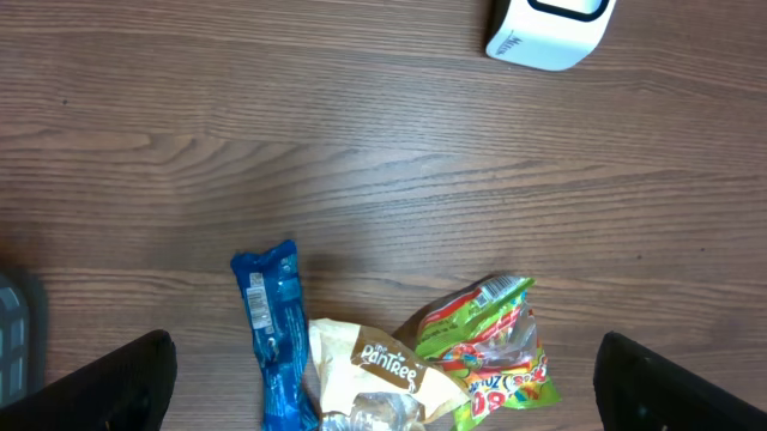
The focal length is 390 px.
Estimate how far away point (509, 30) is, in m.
0.332
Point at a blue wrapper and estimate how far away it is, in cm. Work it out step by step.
Position in the image: (265, 271)
Edges: (253, 341), (307, 334)
Size in pixels = √((307 - 253)² + (341 - 334)²) = 54 px
Physical size ≈ 4.8 cm
Distance = focal length × physical size / size in pixels = 390 × 4.8 / 54 = 34.7 cm
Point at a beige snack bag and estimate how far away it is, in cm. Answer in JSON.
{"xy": [387, 393], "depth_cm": 35.1}
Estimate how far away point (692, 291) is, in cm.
43.1
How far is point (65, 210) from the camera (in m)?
0.344
